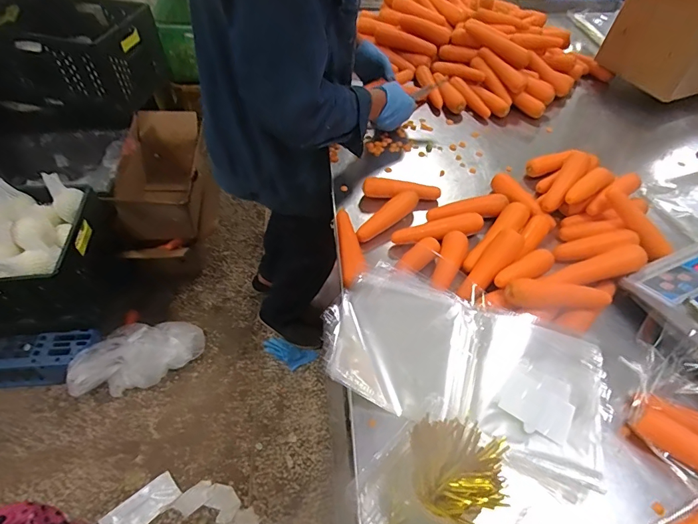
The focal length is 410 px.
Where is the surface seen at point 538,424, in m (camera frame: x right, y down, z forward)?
(0.258, 0.221, 0.562)

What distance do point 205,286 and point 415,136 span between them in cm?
108.1

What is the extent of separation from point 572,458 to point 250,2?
75.6cm

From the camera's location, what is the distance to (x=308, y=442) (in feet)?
4.42

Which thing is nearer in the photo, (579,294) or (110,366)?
(579,294)

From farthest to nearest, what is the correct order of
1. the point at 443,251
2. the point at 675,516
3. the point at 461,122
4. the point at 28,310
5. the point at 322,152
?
the point at 28,310 > the point at 461,122 > the point at 322,152 > the point at 443,251 > the point at 675,516

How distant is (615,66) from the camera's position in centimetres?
115.7

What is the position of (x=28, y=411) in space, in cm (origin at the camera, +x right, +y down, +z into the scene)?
(-101.6, 47.6, 131.3)

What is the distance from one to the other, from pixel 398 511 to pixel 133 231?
50.70 inches

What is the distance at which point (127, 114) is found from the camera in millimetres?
1648

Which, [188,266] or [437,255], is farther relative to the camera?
[188,266]

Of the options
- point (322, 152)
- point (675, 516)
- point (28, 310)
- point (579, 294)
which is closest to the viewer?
point (675, 516)

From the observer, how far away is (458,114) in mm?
1066

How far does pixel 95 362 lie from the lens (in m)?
1.33

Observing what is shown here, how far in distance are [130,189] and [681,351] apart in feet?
5.42

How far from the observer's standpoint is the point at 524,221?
78.3 centimetres

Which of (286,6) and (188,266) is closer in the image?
(286,6)

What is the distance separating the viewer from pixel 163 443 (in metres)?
1.31

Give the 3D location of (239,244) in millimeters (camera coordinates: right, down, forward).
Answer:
(-479, -77, 1811)

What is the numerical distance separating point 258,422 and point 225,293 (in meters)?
0.53

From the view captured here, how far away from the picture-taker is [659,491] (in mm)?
539

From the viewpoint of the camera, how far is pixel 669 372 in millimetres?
590

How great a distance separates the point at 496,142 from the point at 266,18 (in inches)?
24.88
